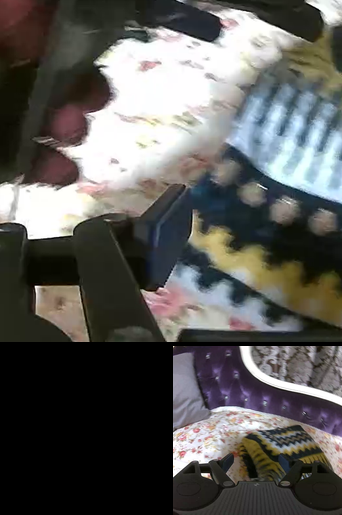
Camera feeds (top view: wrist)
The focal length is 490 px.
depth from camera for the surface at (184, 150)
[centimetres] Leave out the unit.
32
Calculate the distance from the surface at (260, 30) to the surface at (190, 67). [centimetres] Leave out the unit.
9
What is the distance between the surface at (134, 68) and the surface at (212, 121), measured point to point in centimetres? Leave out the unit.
14
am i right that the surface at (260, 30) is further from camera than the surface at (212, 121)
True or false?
True
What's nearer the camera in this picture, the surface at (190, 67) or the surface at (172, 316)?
surface at (172, 316)
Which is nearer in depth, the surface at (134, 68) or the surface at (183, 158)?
surface at (183, 158)
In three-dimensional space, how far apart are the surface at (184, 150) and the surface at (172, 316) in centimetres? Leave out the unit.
13
